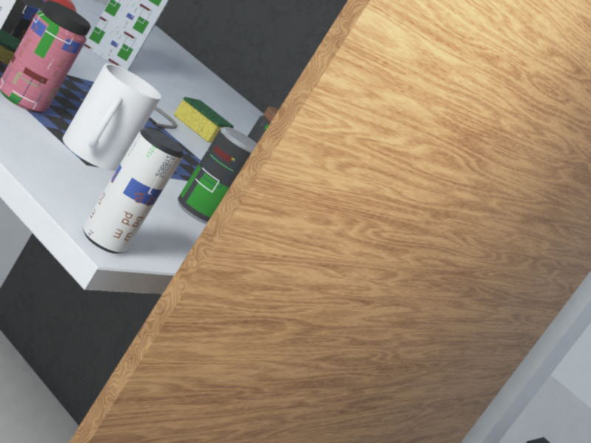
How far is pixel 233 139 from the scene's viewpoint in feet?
4.345

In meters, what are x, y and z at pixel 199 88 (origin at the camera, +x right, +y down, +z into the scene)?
(-0.202, -0.278, 2.117)

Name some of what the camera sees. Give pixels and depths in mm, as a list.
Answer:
- jar (44, 57): 1318 mm
- sponge (201, 118): 1765 mm

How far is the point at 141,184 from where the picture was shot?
1061mm

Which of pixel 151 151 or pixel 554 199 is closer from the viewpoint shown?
pixel 151 151

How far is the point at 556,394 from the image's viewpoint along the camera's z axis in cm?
529.6

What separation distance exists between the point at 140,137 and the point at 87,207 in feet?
0.501

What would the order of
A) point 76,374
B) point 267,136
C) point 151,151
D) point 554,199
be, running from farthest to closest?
point 76,374
point 554,199
point 151,151
point 267,136

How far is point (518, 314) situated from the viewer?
1732mm

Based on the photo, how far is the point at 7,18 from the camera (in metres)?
1.606

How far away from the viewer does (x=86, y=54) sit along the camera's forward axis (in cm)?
181.4

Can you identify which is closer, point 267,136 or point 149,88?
point 267,136

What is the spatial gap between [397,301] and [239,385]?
0.273 meters

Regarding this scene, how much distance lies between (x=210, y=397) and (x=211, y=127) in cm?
72.2

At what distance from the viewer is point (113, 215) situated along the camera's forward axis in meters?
1.071

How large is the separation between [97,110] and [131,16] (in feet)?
1.950

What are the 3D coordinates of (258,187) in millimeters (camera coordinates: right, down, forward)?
(-34, -32, 941)

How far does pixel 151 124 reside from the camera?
65.00 inches
